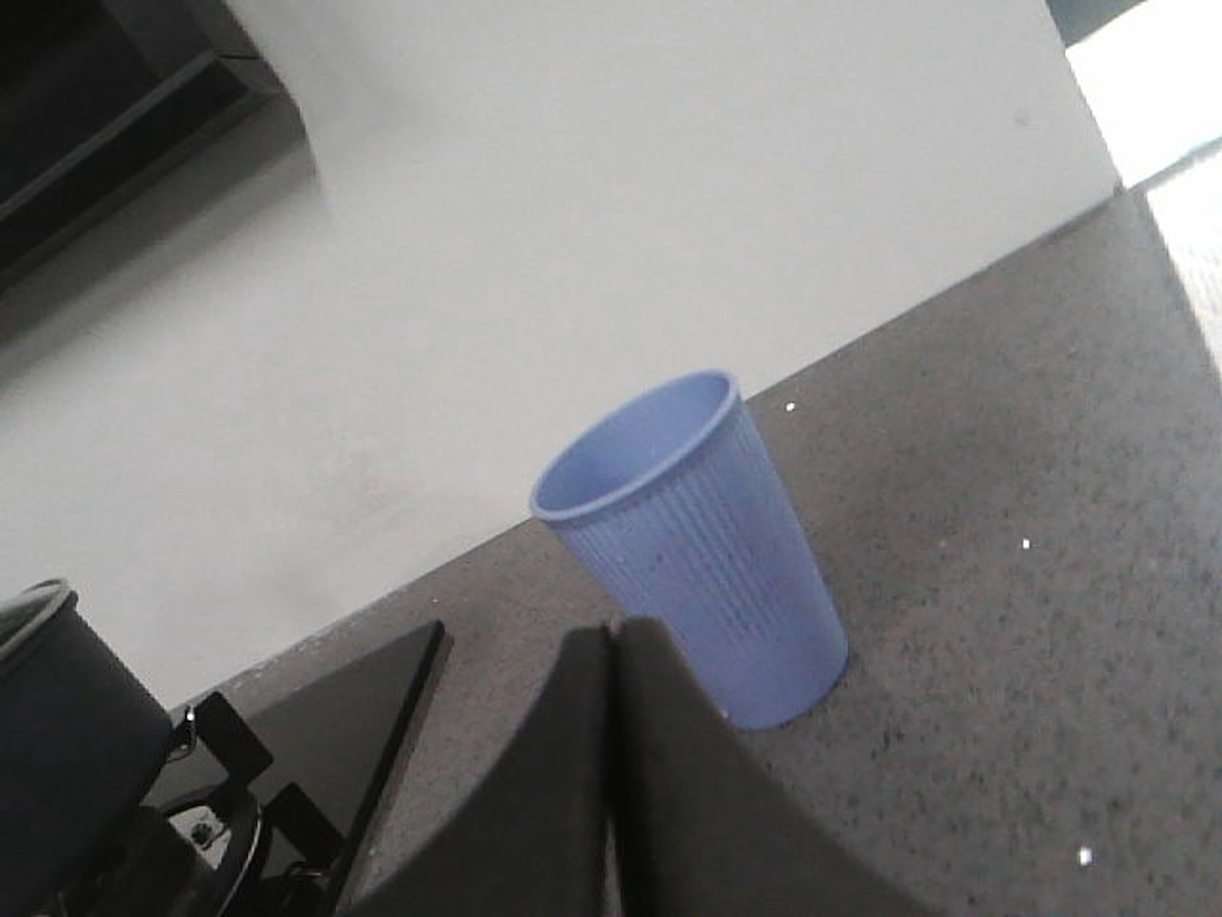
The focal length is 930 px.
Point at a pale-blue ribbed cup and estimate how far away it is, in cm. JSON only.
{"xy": [669, 501], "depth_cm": 27.8}
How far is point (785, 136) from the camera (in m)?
0.529
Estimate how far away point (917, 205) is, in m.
0.541
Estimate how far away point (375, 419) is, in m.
0.619
